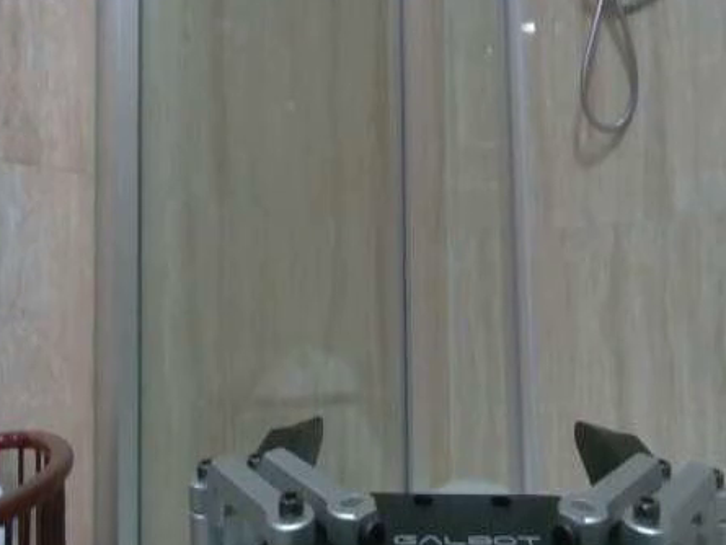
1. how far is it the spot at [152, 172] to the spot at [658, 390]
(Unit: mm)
About 942 mm.
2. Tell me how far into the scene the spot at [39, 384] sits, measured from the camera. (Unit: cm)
About 57.4 cm.
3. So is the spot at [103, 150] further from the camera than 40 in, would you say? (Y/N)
N.
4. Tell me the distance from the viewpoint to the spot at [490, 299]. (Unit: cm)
About 119.2 cm.
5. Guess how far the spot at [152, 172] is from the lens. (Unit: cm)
About 63.7 cm.
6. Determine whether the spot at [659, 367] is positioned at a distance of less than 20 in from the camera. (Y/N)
N.
